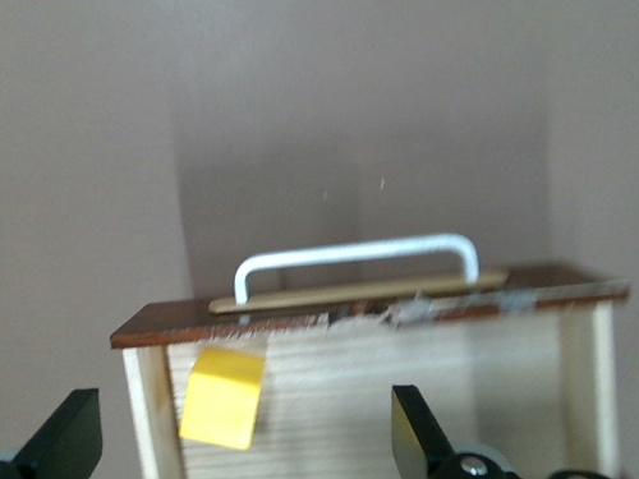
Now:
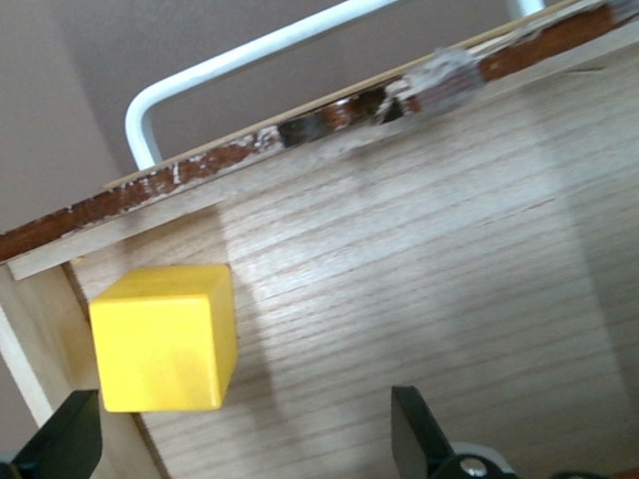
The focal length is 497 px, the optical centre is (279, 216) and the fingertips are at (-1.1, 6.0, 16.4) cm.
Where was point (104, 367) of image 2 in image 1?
[188, 411]
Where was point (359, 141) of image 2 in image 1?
[364, 323]
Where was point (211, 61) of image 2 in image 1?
[292, 256]
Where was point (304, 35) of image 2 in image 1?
[348, 257]
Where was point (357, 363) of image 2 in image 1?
[327, 435]
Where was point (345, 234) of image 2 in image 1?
[340, 357]
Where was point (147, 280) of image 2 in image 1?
[220, 362]
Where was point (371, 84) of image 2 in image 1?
[379, 299]
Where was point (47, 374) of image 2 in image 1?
[149, 406]
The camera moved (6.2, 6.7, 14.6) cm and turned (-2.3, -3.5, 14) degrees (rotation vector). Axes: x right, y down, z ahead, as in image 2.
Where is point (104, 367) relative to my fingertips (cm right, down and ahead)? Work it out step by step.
In image 1: (188, 411)
Lens distortion: small
Without the rotation = (188, 411) rotated by (2.3, 3.5, -14) degrees = (266, 399)
Disparity in x = 266 - 104 = 162 px
Pixels from centre = 266 - 279 = -13 px
Depth = (focal length * move right - pixels from centre * move ahead) / disparity = (497 * 6.2 - (-13) * 14.6) / 162 = (3081.4 - (-189.8)) / 162 = 3271.2 / 162 = 20.2 cm
Right of the camera = (x - centre x) * depth / focal length = (104 - 279) * 20.2 / 497 = -7.1 cm
Down from the camera = (y - centre y) * depth / focal length = (367 - 216) * 20.2 / 497 = 6.1 cm
From the fingertips = (right, down, depth) - fingertips = (-7.1, 6.1, 20.2) - (-1.1, 6.0, 16.4) = (-6.0, 0.1, 3.8) cm
Between the fingers? no
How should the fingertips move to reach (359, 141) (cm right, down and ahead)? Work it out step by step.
In image 1: (364, 323)
Lens distortion: small
Without the rotation = (364, 323) rotated by (2.3, 3.5, -14) degrees = (416, 276)
Disparity in y = 276 - 141 = 135 px
Pixels from centre = 276 - 216 = 60 px
Depth = (focal length * move down - pixels from centre * move ahead) / disparity = (497 * 6.7 - 60 * 14.6) / 135 = (3329.9 - 876) / 135 = 2453.9 / 135 = 18.2 cm
Right of the camera = (x - centre x) * depth / focal length = (359 - 279) * 18.2 / 497 = 2.9 cm
Down from the camera = (y - centre y) * depth / focal length = (141 - 216) * 18.2 / 497 = -2.7 cm
From the fingertips = (right, down, depth) - fingertips = (2.9, -2.7, 18.2) - (-1.1, 6.0, 16.4) = (4.0, -8.7, 1.8) cm
Between the fingers? no
